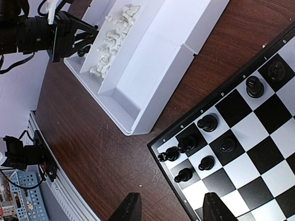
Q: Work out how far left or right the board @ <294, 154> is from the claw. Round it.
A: Right: 5 inches
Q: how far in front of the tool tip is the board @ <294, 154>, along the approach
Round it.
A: About 2 inches
